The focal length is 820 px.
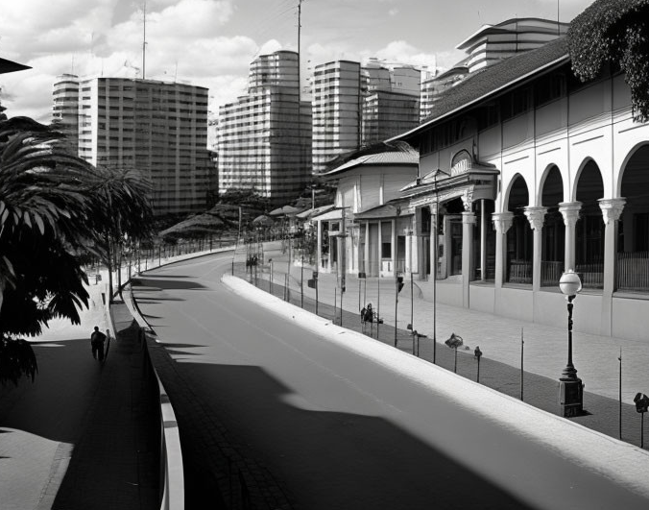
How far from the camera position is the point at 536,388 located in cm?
1901

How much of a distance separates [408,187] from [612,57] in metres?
24.1

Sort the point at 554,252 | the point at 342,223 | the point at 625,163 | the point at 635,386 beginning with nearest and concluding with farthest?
the point at 635,386, the point at 625,163, the point at 554,252, the point at 342,223

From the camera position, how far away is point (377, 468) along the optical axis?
13.8 meters

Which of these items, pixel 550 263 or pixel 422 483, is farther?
pixel 550 263

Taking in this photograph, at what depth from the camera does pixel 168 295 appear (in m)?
50.9

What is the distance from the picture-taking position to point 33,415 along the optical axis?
64.7 feet

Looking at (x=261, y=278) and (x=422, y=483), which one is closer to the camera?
(x=422, y=483)

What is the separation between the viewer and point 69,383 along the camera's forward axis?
78.0ft

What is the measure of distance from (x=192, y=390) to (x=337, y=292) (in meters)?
27.2

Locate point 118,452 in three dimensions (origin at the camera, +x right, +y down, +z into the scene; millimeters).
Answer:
(-4010, 3850, 16165)

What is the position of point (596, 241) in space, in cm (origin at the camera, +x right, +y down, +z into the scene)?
(1296, -64, 3849)

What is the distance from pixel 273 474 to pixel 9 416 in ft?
29.3

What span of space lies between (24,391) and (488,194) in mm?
22395

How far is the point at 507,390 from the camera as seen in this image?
61.6 feet

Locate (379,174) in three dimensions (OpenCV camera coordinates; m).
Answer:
(4.10, -5.98, 60.21)

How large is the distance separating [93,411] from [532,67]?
22191mm

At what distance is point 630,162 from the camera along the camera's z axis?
2901cm

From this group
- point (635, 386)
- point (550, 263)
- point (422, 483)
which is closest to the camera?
point (422, 483)

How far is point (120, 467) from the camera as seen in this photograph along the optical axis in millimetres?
15133

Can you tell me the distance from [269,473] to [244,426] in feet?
11.3

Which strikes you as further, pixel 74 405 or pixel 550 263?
pixel 550 263

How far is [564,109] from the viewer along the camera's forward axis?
98.2 ft
